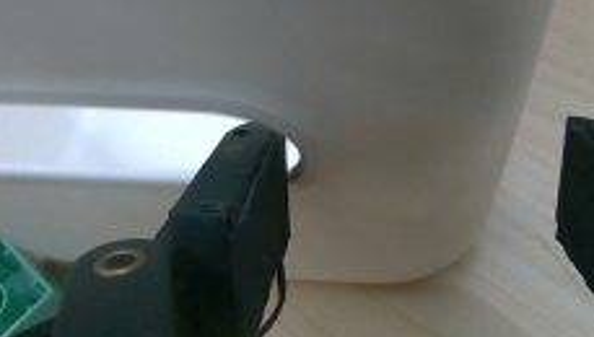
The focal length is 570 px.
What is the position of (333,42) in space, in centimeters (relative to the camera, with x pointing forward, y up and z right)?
(7.6, 1.7, 0.5)

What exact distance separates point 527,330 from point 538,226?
0.035 m

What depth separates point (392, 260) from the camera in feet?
0.552

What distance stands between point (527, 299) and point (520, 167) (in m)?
0.047

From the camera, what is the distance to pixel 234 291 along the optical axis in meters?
0.075

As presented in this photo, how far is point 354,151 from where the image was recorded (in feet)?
0.323

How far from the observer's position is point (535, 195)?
0.622ft

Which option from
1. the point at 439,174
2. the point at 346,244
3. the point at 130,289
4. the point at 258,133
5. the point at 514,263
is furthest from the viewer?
the point at 514,263

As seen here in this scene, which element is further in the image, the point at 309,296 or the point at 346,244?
the point at 309,296

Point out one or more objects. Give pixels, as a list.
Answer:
- bin wall (398, 92)

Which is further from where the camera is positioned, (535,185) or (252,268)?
(535,185)

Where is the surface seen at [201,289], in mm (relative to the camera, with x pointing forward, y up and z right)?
(75, -15, -12)

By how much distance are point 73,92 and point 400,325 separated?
4.91 inches

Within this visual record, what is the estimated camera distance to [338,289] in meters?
0.189

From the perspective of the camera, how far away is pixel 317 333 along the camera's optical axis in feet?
0.600

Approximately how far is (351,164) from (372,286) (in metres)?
0.092

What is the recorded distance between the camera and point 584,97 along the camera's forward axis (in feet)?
0.675

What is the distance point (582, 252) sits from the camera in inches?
3.42
